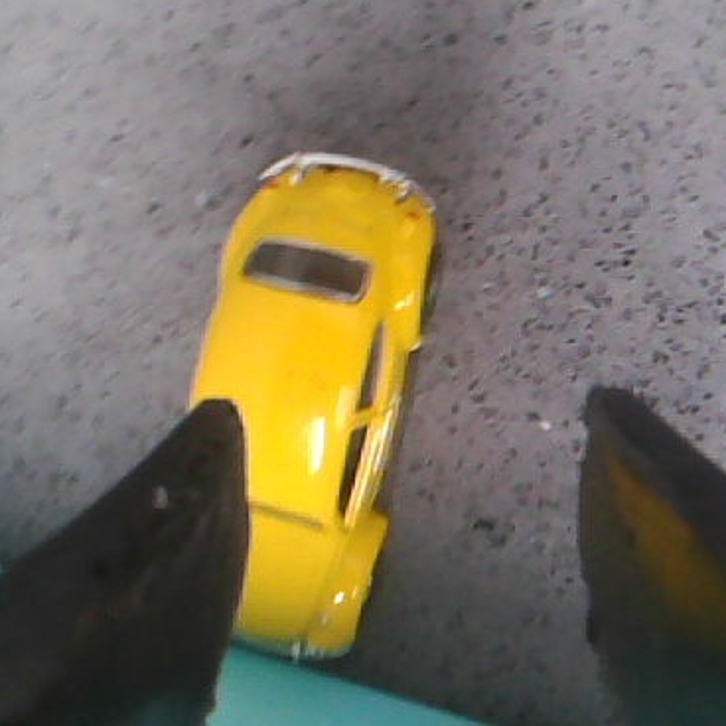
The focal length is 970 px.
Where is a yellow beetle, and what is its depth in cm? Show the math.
Pixel: (332, 249)
Endpoints: (251, 641), (350, 158)
Size in the image = √((350 - 251)² + (641 - 158)²) = 493 px
Physical size ≈ 10.6 cm
Depth = focal length · physical size / size in the image = 970 · 10.6 / 493 = 20.9 cm
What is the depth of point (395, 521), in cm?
22.5
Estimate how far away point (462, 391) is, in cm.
22.2
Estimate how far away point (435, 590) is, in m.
0.223
